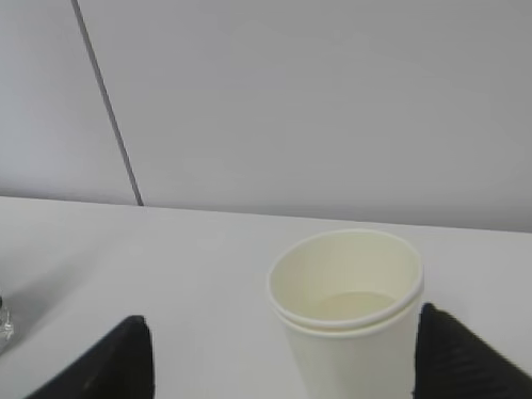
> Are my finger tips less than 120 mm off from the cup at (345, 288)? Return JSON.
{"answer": false}
